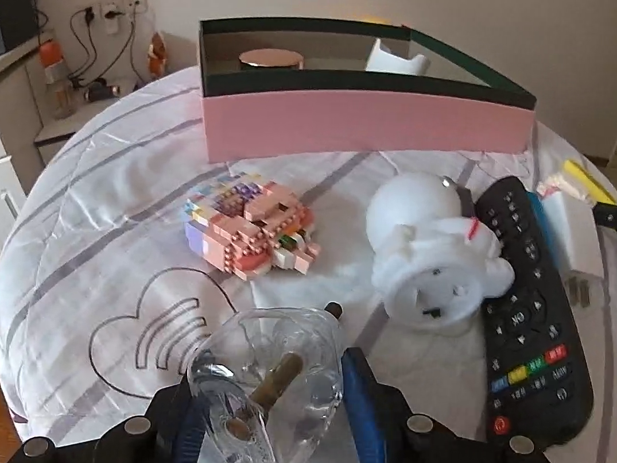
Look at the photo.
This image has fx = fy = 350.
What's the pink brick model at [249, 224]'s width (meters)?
About 0.060 m
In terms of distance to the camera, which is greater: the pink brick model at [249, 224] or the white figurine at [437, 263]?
The pink brick model
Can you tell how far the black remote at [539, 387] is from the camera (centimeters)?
About 8.9 cm
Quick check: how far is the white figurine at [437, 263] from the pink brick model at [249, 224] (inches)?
About 3.0 in
